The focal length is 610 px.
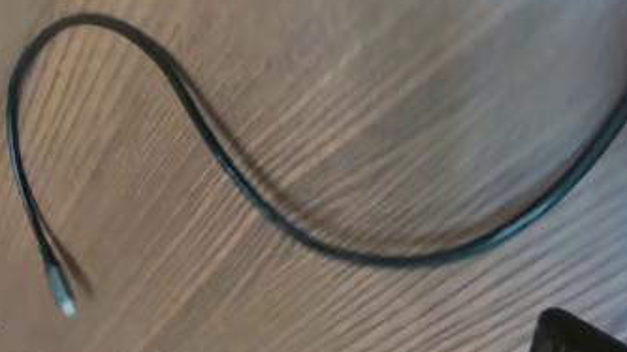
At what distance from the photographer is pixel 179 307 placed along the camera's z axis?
31.1cm

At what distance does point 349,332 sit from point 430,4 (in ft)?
0.452

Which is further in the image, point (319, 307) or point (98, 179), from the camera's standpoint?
point (98, 179)

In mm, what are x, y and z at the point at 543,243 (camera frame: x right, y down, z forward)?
(76, 22, 213)

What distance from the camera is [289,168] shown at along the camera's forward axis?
0.828ft

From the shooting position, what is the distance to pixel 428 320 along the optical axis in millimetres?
244

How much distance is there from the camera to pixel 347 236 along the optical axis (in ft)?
0.818

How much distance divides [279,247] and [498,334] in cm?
9.2

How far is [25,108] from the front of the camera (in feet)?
1.067

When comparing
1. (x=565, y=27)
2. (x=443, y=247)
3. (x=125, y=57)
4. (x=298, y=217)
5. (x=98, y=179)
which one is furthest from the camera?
(x=98, y=179)

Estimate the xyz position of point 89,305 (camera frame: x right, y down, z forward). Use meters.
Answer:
(-0.129, 0.074, 0.349)

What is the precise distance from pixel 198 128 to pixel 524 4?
13.6 centimetres

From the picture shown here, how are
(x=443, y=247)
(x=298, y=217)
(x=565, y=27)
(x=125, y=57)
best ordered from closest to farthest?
(x=565, y=27), (x=443, y=247), (x=298, y=217), (x=125, y=57)

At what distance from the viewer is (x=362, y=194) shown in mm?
240

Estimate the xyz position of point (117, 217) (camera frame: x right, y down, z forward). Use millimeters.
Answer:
(-102, 21, 314)

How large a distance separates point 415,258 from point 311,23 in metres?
0.097

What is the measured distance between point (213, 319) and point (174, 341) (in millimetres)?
35

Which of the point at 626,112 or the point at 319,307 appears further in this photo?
the point at 319,307

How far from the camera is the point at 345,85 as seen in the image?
0.229 metres

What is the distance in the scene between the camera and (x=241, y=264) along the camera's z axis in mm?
282

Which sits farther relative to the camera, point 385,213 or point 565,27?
point 385,213

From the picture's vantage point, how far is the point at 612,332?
0.695ft

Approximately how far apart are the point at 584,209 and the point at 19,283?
328 millimetres
